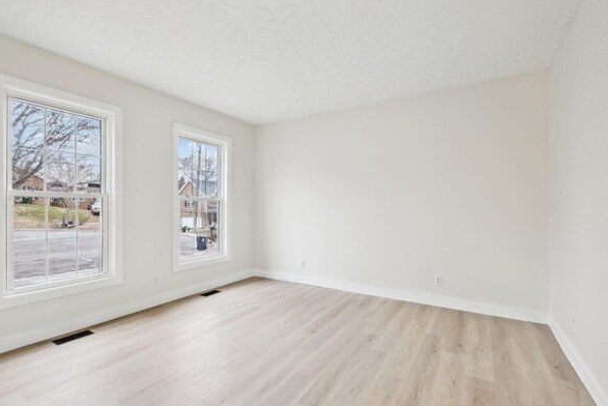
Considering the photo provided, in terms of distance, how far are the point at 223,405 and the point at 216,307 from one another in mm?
1886

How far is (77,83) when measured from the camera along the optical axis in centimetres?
295

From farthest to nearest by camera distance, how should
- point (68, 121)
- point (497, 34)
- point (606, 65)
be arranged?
point (68, 121) > point (497, 34) > point (606, 65)

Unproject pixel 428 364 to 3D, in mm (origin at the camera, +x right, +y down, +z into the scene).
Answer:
(974, 1264, 2363)

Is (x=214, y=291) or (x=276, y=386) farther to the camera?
(x=214, y=291)

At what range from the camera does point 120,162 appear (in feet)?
10.9

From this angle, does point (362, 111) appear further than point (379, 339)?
Yes

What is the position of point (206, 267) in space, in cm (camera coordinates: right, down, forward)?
(-144, 95, 439)

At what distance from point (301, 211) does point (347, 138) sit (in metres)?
1.36

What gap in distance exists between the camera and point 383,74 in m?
3.27

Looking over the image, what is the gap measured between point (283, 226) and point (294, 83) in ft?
7.80

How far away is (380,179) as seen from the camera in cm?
414

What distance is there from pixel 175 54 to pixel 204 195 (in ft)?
7.07

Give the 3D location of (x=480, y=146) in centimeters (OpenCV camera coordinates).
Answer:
(204, -66, 350)

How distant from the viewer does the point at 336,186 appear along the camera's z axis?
14.8ft

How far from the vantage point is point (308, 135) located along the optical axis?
4.79 meters

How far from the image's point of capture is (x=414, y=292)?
3881 mm

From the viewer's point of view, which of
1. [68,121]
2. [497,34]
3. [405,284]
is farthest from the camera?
[405,284]

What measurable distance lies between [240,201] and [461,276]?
3.42 meters

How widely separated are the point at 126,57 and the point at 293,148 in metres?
2.63

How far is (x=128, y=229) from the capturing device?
3.41 meters

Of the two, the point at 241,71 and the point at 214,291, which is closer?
the point at 241,71

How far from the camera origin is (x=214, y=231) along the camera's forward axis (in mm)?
4726
